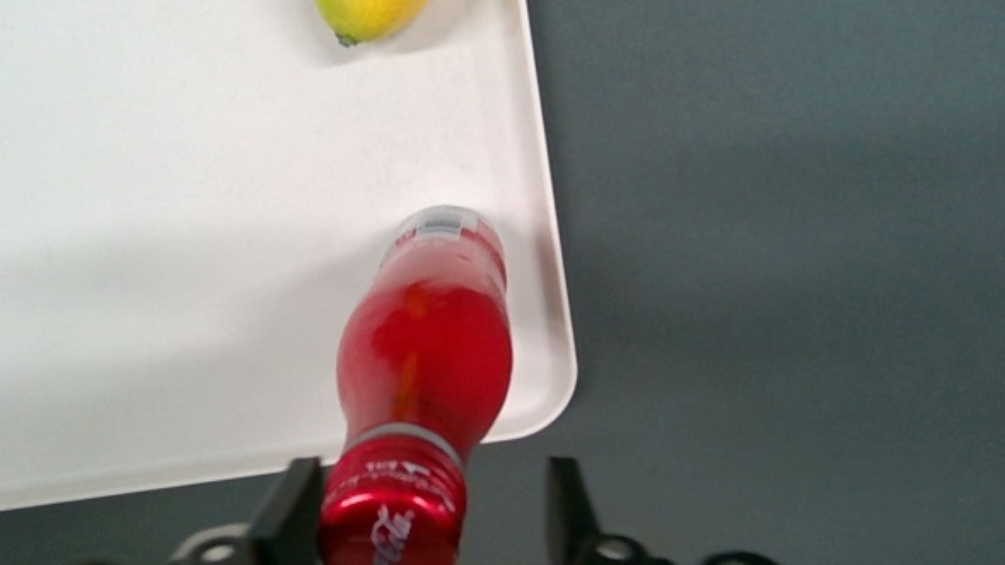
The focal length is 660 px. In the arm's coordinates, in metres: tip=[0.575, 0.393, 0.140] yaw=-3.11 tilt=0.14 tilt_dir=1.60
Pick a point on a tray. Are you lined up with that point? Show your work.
Tray: pixel (133, 193)
Going straight down, the gripper lands at: (425, 489)
Error right in the picture ≈ -0.139 m
Error up in the picture ≈ 0.048 m
Picture right, in the arm's axes = (cos(yaw), sin(yaw)) = (cos(-3.11), sin(-3.11)) = (-1.000, -0.032)
Picture up, in the arm's axes = (-sin(yaw), cos(yaw)) = (0.032, -1.000)
Move = error right · picture right + error up · picture up = -0.139 · (-1.000, -0.032) + 0.048 · (0.032, -1.000) = (0.141, -0.044) m
Goal = tip + move = (0.575, 0.393) + (0.141, -0.044) = (0.716, 0.349) m
Distance to move = √(0.141² + (-0.044)²) = 0.148 m
Lined up (within 0.02 m)? 0.148 ≥ 0.02, so no
